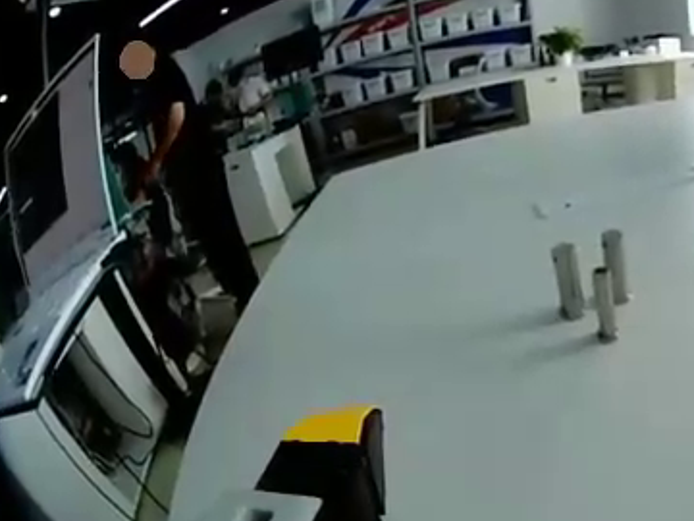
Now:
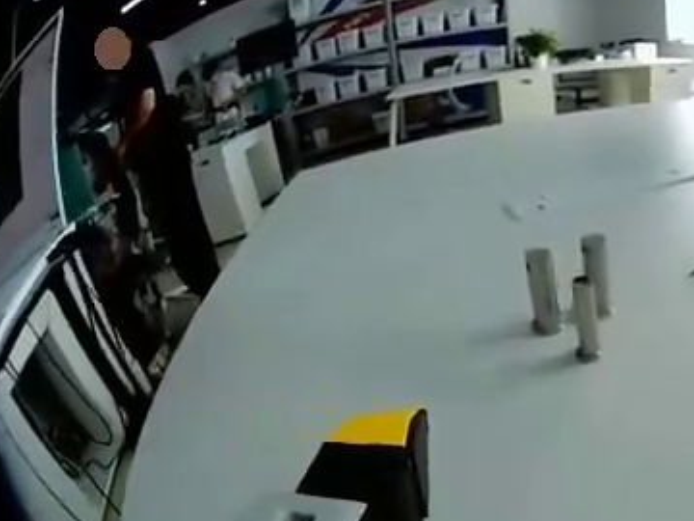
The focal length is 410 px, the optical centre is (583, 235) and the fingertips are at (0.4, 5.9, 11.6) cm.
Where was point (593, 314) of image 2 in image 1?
[611, 301]
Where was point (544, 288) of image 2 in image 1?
[569, 278]
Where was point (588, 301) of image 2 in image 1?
[606, 290]
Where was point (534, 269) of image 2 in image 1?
[561, 261]
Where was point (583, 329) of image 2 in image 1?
[602, 314]
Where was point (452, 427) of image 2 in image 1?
[471, 414]
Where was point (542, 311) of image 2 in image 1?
[568, 299]
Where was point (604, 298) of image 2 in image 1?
[622, 286]
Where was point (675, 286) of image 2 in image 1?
[689, 277]
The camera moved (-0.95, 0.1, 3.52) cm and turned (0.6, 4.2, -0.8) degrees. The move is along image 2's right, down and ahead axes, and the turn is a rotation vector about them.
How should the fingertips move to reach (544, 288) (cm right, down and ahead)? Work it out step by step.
In image 1: (569, 278)
Lens distortion: small
Corrected for the turn = (569, 278) rotated by (-0.6, -4.2, 0.8) degrees = (538, 282)
Disparity in x = 538 - 544 = -6 px, too small to triangulate
Estimated depth: about 29.2 cm
Right of the camera = (x - centre x) * depth / focal length = (544 - 583) * 29.2 / 410 = -2.8 cm
Down from the camera = (y - centre y) * depth / focal length = (288 - 235) * 29.2 / 410 = 3.8 cm
From the fingertips = (right, down, depth) - fingertips = (-2.8, 3.8, 29.2) - (0.4, 5.9, 11.6) = (-3.2, -2.1, 17.6) cm
Between the fingers? no
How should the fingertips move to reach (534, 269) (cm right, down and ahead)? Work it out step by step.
In image 1: (561, 261)
Lens distortion: small
Corrected for the turn = (561, 261) rotated by (-0.6, -4.2, 0.8) degrees = (530, 265)
Disparity in x = 530 - 534 = -4 px, too small to triangulate
Estimated depth: about 28.4 cm
Right of the camera = (x - centre x) * depth / focal length = (534 - 583) * 28.4 / 410 = -3.4 cm
Down from the camera = (y - centre y) * depth / focal length = (269 - 235) * 28.4 / 410 = 2.4 cm
From the fingertips = (right, down, depth) - fingertips = (-3.4, 2.4, 28.4) - (0.4, 5.9, 11.6) = (-3.8, -3.5, 16.8) cm
Between the fingers? no
